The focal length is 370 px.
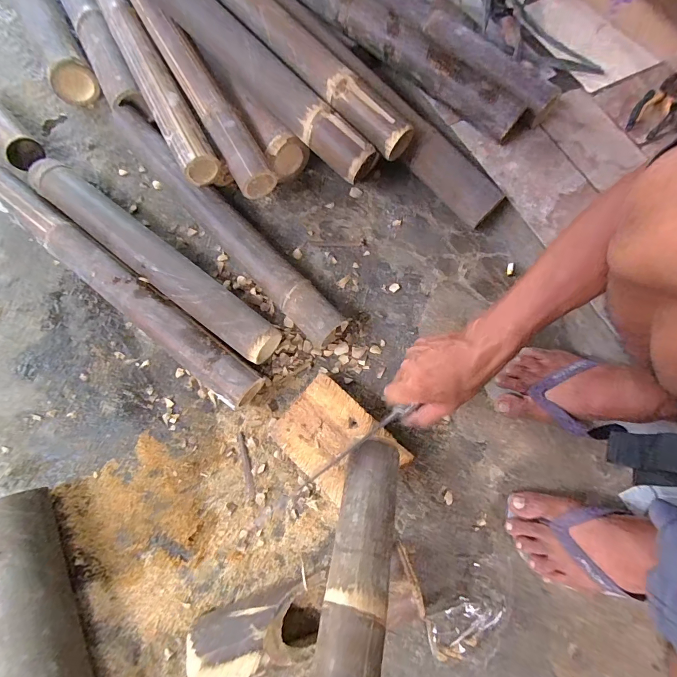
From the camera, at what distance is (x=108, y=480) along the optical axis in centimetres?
52.0

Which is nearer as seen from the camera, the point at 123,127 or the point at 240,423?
the point at 240,423

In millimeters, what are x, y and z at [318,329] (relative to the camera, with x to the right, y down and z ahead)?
(-28, -12, 524)

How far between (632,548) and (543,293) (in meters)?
0.32

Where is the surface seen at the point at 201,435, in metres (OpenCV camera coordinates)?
(-0.199, 0.142, 0.539)

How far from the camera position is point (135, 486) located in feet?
1.70

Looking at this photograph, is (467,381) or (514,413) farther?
(514,413)

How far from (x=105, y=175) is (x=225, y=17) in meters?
0.33

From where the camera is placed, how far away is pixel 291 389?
55.6 cm

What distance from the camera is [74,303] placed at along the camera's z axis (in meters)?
0.59

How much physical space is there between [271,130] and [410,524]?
620mm

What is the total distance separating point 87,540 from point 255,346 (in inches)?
13.61

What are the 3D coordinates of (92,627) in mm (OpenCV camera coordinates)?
(-314, 370, 474)

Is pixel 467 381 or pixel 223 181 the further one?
pixel 223 181

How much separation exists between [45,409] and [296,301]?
1.328ft

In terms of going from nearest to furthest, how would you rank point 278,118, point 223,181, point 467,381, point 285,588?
point 467,381 → point 285,588 → point 278,118 → point 223,181

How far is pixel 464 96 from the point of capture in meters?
0.58

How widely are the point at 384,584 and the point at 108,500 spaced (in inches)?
15.64

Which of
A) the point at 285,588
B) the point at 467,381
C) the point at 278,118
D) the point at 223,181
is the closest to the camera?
the point at 467,381

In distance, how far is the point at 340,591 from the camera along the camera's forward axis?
0.34m

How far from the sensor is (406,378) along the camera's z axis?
1.336 ft

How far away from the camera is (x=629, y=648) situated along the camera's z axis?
447 millimetres

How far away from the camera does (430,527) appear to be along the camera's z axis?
19.79 inches
